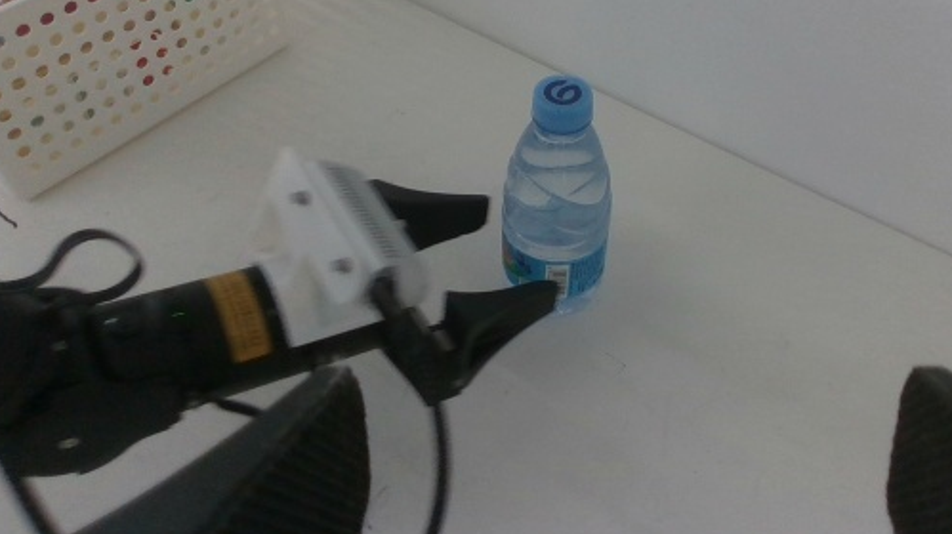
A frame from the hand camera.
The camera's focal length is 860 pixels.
> How far is the blue cap from my fingertips in mm? Return JSON.
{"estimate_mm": 336}
